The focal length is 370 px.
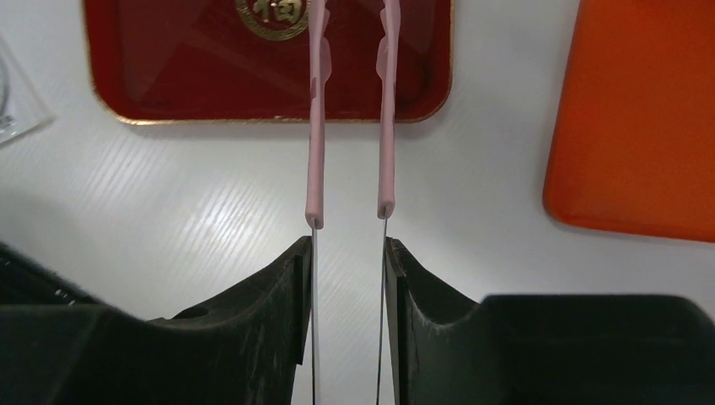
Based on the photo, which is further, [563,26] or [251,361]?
[563,26]

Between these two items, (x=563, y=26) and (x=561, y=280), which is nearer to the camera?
(x=563, y=26)

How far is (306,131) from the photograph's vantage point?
0.269 metres

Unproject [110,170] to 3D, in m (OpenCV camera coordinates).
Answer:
(-0.186, -0.022, 0.267)

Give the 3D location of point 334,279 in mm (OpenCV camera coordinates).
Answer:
(-23, 62, 287)

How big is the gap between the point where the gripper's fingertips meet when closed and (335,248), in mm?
136

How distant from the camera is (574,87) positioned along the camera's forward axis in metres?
0.270

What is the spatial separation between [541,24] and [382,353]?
280 millimetres

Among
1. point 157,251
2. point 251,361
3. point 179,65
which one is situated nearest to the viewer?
point 251,361

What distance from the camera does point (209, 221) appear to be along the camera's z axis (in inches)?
10.86

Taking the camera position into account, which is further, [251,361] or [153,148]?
[153,148]

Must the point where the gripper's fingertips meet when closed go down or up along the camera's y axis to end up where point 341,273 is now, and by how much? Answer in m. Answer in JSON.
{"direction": "down", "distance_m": 0.038}

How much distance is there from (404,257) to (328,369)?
0.224 metres

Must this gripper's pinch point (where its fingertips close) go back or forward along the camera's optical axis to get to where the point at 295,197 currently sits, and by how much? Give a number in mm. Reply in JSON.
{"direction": "forward", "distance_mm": 127}

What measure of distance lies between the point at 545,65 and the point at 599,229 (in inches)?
5.35

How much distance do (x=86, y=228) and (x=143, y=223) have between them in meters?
0.043

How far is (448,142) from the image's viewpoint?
0.275 metres

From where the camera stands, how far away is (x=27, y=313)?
0.034 metres

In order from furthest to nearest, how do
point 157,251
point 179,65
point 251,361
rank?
1. point 157,251
2. point 179,65
3. point 251,361

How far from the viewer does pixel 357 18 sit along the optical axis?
0.255 meters

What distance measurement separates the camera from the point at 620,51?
0.267m

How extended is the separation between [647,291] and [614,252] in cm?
4.8

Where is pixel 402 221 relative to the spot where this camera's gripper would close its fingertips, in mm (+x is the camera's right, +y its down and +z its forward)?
(35, -3, 133)

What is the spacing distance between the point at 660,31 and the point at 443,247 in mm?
225

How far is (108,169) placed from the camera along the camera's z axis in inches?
10.48

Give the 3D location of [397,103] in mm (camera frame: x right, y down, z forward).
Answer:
(24, -71, 265)

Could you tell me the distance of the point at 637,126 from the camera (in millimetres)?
277
